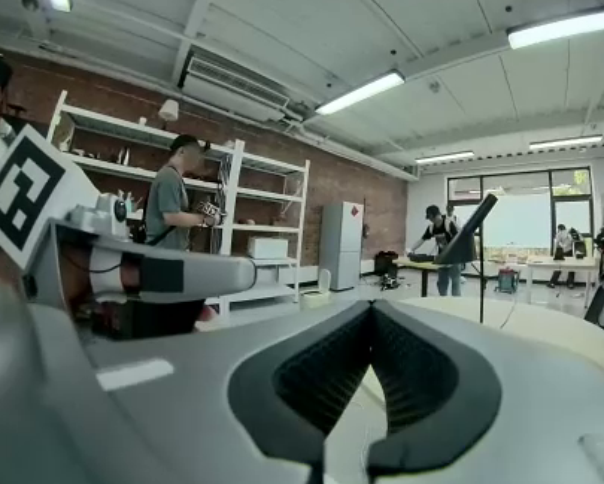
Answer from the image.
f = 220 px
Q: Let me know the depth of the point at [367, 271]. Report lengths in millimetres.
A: 4286
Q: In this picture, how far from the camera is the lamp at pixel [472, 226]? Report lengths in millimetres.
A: 554
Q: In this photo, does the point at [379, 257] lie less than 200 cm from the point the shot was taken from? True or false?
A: False
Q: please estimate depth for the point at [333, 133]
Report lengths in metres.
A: 3.592
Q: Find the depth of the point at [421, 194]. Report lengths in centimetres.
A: 449.9
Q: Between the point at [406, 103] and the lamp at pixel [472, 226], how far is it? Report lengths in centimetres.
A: 246.0
